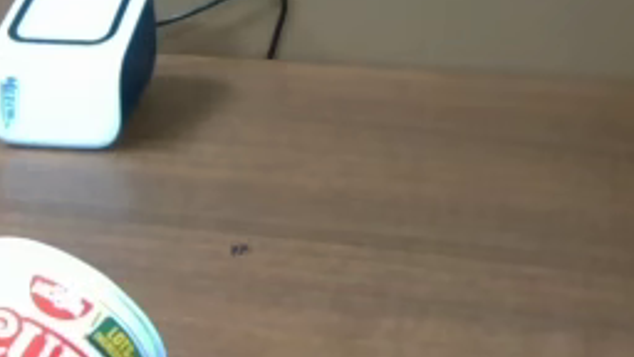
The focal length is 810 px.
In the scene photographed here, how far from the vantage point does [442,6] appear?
0.598 m

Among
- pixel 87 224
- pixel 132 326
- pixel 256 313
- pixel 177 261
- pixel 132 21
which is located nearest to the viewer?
pixel 132 326

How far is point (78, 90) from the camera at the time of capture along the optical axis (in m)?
0.501

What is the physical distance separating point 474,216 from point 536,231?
3.5 cm

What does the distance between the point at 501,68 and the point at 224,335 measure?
0.342 m

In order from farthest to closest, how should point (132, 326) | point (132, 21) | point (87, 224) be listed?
1. point (132, 21)
2. point (87, 224)
3. point (132, 326)

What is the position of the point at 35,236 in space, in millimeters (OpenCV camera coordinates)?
(-150, 30, 444)

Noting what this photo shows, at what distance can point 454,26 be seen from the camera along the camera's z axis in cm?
60.5

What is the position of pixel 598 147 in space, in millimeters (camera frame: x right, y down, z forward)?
(184, -21, 518)

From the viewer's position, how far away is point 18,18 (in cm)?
52.5

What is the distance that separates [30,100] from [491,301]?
0.305 m

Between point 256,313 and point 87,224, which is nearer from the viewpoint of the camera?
point 256,313

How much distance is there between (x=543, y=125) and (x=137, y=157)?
0.271 meters

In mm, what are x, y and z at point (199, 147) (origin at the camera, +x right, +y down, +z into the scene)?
(-75, -21, 522)

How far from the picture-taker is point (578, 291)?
0.399 m

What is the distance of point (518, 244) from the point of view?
0.433 meters

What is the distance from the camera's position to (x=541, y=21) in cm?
59.2

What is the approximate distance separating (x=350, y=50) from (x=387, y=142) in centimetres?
13.1

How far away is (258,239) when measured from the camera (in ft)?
1.446

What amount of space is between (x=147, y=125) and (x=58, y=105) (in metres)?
0.063

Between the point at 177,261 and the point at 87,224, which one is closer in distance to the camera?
the point at 177,261

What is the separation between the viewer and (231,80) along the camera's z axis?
1.996ft
